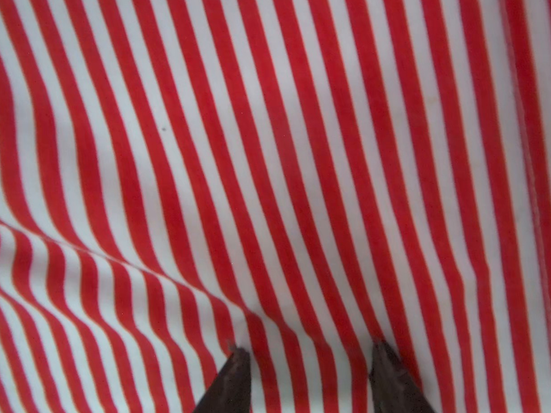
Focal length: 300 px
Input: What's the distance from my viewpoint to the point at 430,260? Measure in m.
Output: 0.085
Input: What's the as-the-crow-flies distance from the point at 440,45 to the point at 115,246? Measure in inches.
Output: 4.2
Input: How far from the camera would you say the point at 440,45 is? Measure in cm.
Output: 7.3
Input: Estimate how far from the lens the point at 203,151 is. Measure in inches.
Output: 3.5
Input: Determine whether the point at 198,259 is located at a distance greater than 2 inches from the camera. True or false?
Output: true
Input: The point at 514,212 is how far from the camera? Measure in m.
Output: 0.079
